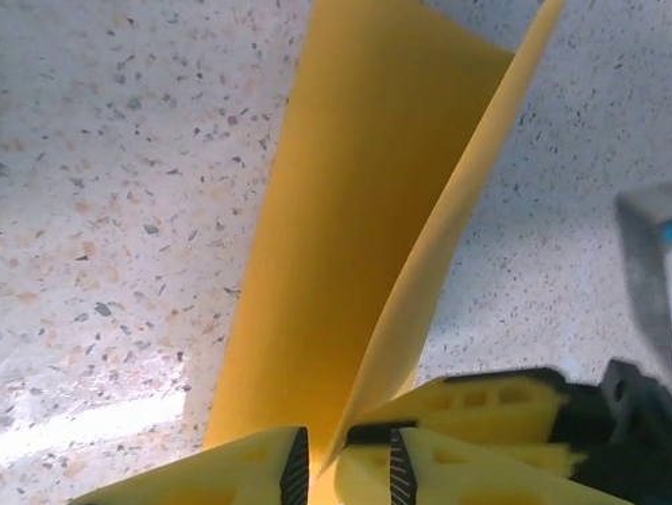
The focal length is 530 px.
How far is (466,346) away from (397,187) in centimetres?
9.7

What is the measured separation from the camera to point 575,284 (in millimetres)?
305

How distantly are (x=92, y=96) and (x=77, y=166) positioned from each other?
19 mm

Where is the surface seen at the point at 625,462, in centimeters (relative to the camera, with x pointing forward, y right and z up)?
(12.0, 6.8, -4.9)

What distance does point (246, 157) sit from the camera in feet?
0.546

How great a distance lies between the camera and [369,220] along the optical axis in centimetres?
19.9

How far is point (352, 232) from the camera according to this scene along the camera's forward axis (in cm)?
19.6

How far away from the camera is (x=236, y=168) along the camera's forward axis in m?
0.165

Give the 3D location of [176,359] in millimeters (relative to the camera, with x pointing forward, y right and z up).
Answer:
(167, -51, -34)

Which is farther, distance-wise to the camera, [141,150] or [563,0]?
[563,0]

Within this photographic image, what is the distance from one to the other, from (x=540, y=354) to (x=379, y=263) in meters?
0.148

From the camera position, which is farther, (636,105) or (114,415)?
(636,105)

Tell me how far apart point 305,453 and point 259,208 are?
3.85 inches

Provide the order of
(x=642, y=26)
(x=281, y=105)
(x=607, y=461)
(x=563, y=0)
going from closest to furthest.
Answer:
(x=607, y=461), (x=281, y=105), (x=563, y=0), (x=642, y=26)

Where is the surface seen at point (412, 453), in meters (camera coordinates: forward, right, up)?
(0.077, 0.011, -0.030)

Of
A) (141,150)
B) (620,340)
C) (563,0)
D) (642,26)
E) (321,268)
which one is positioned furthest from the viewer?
(620,340)

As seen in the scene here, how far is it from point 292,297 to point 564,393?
3.67 inches

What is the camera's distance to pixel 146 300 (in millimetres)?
157

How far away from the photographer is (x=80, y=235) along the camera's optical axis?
0.468 feet

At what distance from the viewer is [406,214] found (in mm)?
209

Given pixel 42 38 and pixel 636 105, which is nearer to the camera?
pixel 42 38

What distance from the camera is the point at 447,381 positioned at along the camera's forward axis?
173mm

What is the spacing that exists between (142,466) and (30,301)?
66 millimetres
